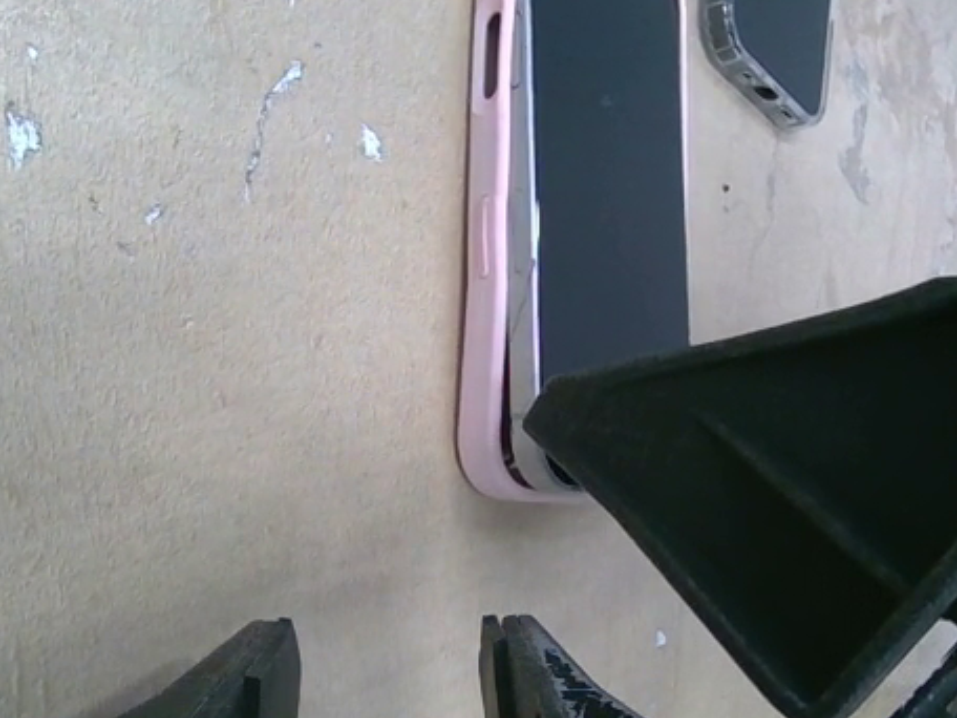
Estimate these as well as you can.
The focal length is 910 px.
Operator: Figure out whether the bare phone at column 777, row 55 lies left or right of the hand.
Robot: Right
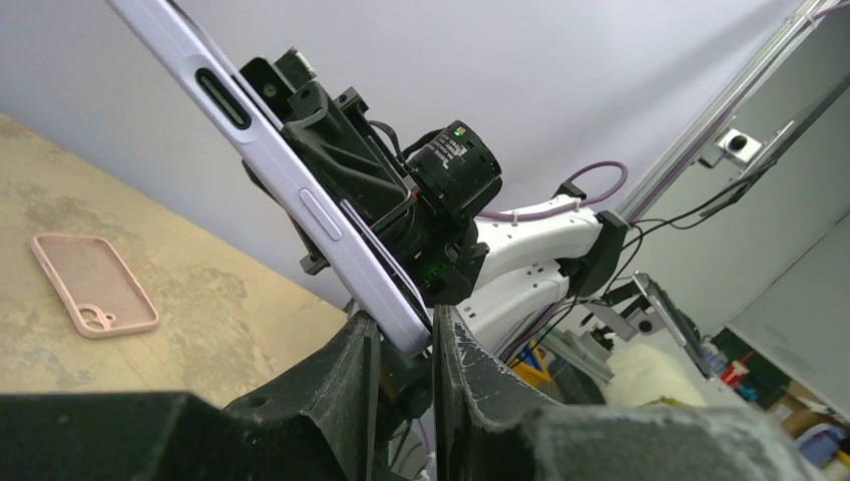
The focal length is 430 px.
Operator: Figure out whether the phone at column 184, row 49 lies left or right of the hand.
Robot: Left
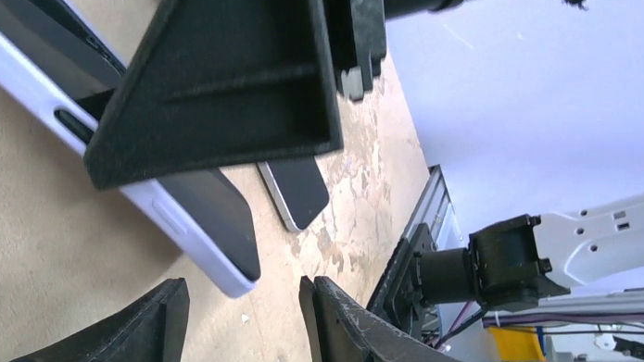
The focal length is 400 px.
Operator: Figure out whether the bare phone at column 291, row 176 lies left or right of the hand.
Robot: Right
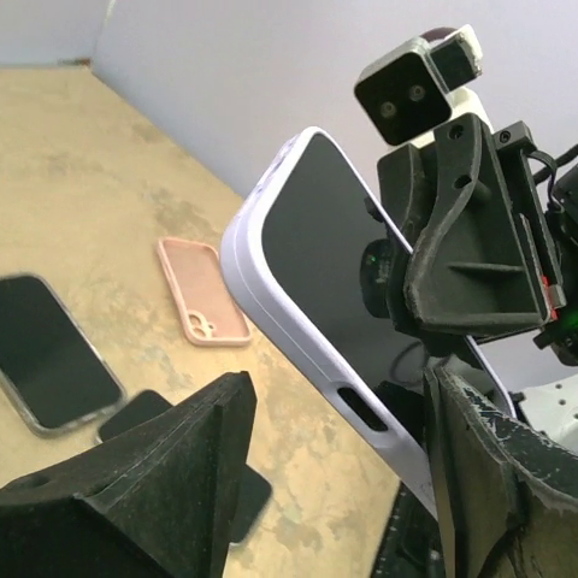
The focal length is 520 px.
Operator: Figure out whether the pink phone case at column 214, row 324 lies left or right of the hand.
Robot: Left
